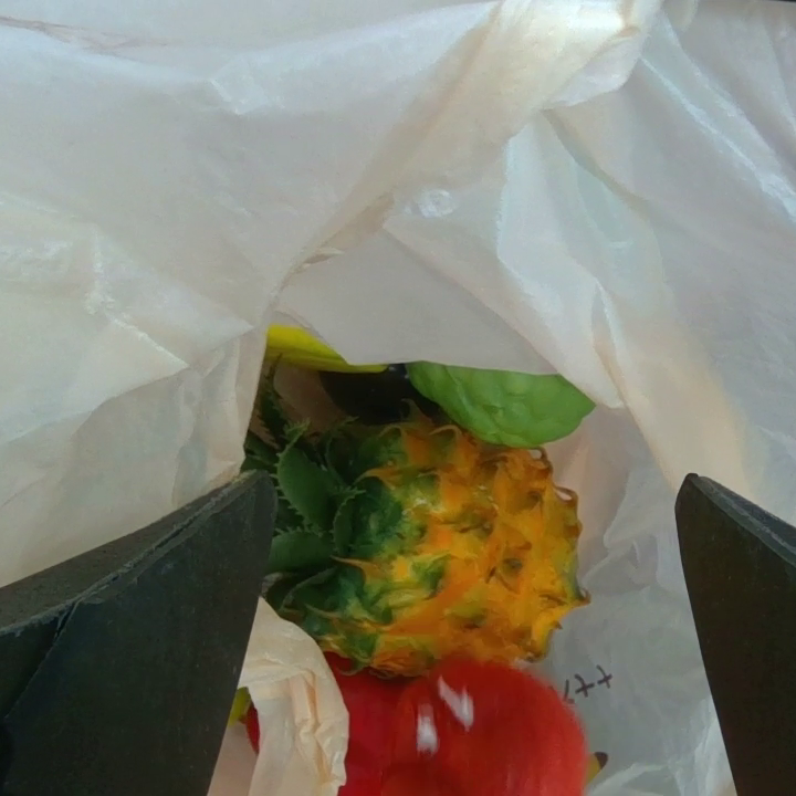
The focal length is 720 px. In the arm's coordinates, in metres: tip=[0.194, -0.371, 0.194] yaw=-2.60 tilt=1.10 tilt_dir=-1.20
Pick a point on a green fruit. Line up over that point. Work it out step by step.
Green fruit: pixel (500, 404)
Where the gripper would land: (393, 512)
Offset right in the picture ≈ 0.028 m
Offset up in the picture ≈ 0.033 m
Picture right, in the arm's axes = (cos(yaw), sin(yaw)) = (cos(-2.60), sin(-2.60)) = (-0.857, -0.516)
Picture up, in the arm's axes = (-sin(yaw), cos(yaw)) = (0.516, -0.857)
Move = offset right · picture right + offset up · picture up = 0.028 · (-0.857, -0.516) + 0.033 · (0.516, -0.857) = (-0.007, -0.043) m
Goal = tip + move = (0.194, -0.371) + (-0.007, -0.043) = (0.187, -0.414) m
Length of the move = √((-0.007)² + (-0.043)²) = 0.044 m
Lined up already (within 0.02 m)? 0.044 ≥ 0.02, so no
